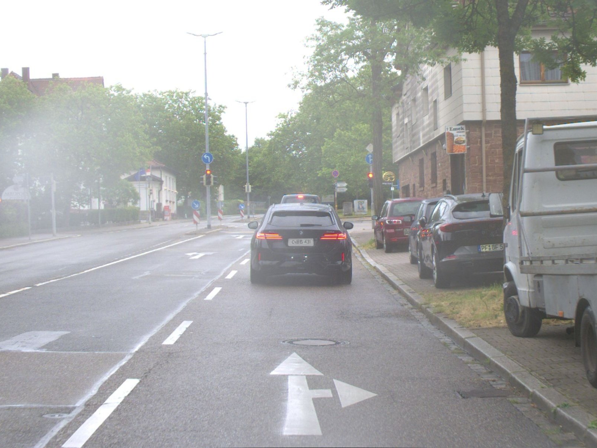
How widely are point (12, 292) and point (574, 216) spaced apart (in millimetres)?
11632

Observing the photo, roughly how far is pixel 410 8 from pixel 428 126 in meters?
34.4

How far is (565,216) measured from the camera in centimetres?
1228

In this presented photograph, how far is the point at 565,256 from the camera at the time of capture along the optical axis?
484 inches

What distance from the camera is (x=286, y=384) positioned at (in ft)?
34.6

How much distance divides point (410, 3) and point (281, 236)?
623 centimetres

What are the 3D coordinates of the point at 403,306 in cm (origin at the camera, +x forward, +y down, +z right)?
(1837, 117, 151)

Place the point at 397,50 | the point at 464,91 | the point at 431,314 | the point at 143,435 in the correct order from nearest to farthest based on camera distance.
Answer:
the point at 143,435 → the point at 431,314 → the point at 397,50 → the point at 464,91

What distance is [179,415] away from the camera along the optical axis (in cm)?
907

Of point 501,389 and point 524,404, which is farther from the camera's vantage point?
point 501,389

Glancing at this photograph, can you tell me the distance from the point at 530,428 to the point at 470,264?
460 inches

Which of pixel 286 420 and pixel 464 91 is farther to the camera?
pixel 464 91

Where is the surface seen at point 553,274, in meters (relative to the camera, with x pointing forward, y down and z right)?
(11.13, 0.44, 2.22)

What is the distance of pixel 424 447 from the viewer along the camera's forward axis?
26.2ft

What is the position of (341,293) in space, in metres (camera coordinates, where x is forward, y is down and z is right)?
(20.64, 1.11, 0.69)

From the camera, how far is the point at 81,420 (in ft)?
28.8

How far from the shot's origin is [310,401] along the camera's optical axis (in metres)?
9.84

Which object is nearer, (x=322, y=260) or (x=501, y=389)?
(x=501, y=389)

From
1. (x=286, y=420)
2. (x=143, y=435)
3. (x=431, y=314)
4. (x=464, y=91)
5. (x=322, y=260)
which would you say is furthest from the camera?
(x=464, y=91)

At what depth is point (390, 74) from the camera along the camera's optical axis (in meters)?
41.1

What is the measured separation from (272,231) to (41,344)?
10108 millimetres

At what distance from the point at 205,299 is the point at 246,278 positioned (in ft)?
16.8

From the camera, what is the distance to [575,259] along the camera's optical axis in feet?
33.4
